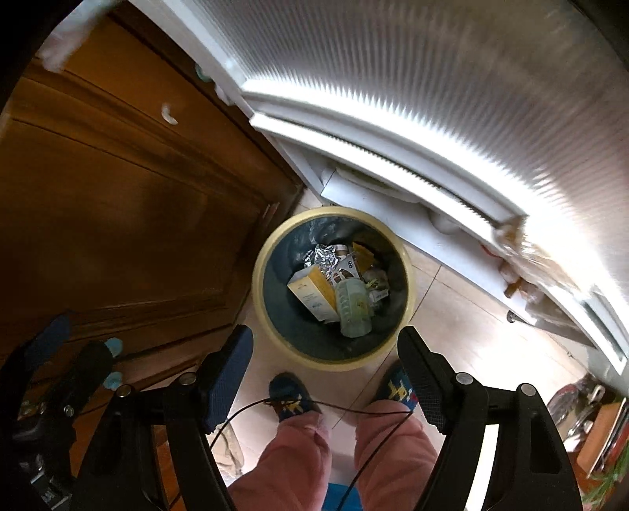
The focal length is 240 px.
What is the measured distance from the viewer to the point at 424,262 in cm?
56.4

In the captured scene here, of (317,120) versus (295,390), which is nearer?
(317,120)

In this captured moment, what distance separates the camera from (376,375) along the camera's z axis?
0.577 m

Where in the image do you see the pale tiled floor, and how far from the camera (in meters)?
(452,314), 0.552 meters

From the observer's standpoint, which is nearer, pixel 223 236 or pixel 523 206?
pixel 523 206

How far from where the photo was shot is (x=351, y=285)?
493mm

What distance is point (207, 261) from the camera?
15.25 inches

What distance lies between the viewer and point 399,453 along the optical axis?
0.321 metres

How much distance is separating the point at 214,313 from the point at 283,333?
20.6cm

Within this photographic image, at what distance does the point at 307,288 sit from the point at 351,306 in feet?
0.318

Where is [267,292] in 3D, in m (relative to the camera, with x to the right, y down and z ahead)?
(-0.088, 0.039, 0.391)

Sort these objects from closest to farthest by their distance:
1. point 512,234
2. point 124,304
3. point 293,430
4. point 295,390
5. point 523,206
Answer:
point 523,206, point 512,234, point 124,304, point 293,430, point 295,390

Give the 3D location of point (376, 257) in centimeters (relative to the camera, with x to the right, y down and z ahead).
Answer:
(11.2, -2.2, 49.3)

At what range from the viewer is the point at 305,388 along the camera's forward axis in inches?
23.92

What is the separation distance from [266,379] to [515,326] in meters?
0.714

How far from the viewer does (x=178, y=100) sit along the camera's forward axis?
0.164 metres

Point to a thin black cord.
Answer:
(354, 410)

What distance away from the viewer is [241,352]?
0.102m

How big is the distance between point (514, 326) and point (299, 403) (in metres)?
0.616

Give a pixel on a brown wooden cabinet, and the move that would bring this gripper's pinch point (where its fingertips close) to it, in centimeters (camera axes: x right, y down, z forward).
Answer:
[118,204], offset (-20.2, -10.0, 4.4)
